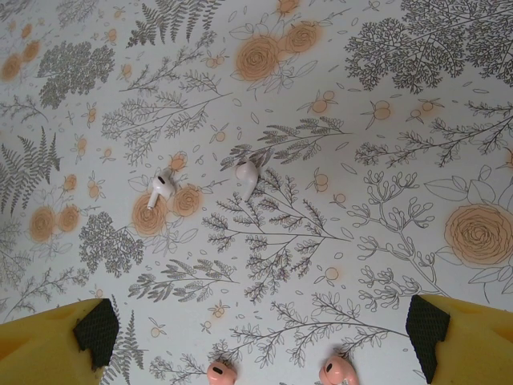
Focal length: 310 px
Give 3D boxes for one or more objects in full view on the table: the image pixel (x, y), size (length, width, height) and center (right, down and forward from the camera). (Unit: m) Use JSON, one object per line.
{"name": "white wireless earbud", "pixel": [162, 186], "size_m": [0.032, 0.017, 0.015], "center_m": [-0.087, 0.002, 0.283]}

